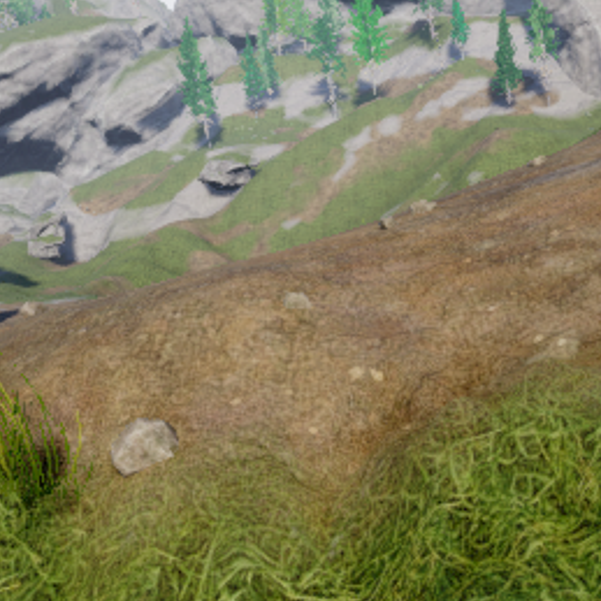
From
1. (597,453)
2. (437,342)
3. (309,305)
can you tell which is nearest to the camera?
(597,453)

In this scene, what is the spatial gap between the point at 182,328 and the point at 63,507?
3.88 feet

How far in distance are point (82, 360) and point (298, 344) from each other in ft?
4.09

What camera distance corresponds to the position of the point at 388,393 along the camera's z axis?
407 centimetres

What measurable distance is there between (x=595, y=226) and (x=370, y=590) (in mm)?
3179

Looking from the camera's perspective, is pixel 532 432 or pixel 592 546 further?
pixel 532 432

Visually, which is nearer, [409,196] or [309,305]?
[309,305]

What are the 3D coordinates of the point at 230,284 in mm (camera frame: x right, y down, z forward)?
(-446, -134, 5205)

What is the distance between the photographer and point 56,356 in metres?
4.76

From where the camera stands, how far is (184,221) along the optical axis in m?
79.4

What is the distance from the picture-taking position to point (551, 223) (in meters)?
5.48

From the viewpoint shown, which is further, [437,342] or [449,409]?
[437,342]

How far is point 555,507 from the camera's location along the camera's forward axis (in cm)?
292

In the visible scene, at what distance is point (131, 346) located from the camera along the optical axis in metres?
4.57

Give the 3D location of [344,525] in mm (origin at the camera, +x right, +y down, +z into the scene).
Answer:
(222, 990, 3465)

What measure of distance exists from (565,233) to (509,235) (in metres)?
0.45

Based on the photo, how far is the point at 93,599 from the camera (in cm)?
338

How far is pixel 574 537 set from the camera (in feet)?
9.13

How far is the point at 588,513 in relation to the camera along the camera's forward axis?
9.21 feet

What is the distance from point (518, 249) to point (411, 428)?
6.68ft

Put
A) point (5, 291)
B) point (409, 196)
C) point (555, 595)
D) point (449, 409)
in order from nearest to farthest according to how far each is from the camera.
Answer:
point (555, 595), point (449, 409), point (5, 291), point (409, 196)

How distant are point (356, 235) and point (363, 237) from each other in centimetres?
34

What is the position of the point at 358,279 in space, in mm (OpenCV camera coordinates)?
(432, -163, 5223)
